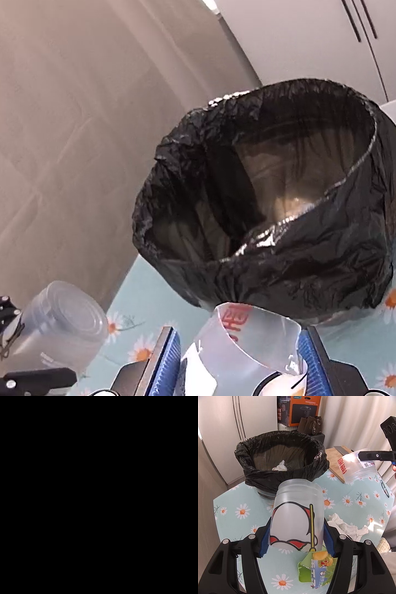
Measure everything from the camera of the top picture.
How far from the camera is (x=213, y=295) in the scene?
0.242m

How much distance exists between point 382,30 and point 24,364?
51.39 inches

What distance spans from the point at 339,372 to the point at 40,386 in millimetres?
206

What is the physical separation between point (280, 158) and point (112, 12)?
0.758 m

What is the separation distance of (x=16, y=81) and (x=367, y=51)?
112.9 cm

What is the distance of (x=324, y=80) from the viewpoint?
1.014 ft

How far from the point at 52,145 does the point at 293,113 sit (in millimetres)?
576

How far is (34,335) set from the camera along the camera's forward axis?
0.207 m

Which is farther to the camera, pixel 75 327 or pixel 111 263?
pixel 111 263

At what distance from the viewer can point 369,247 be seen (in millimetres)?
203

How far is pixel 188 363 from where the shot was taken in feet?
0.351

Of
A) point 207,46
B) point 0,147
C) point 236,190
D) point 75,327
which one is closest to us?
point 75,327

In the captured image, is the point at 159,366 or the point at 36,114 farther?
the point at 36,114

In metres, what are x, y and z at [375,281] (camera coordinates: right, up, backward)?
(0.118, -0.054, -0.199)

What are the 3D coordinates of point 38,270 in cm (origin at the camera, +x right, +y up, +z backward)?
(-35.7, -14.7, -67.9)

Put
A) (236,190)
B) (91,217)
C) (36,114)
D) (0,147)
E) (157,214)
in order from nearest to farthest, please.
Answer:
(157,214), (236,190), (0,147), (36,114), (91,217)

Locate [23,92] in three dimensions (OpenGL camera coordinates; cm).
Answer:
(-40.0, 25.5, -68.3)

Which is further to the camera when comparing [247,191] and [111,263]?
[111,263]

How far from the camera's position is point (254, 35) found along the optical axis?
4.069 feet

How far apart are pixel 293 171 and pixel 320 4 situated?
37.44 inches

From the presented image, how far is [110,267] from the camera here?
0.820 m

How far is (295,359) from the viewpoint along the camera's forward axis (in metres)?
0.096

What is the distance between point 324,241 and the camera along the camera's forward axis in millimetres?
189
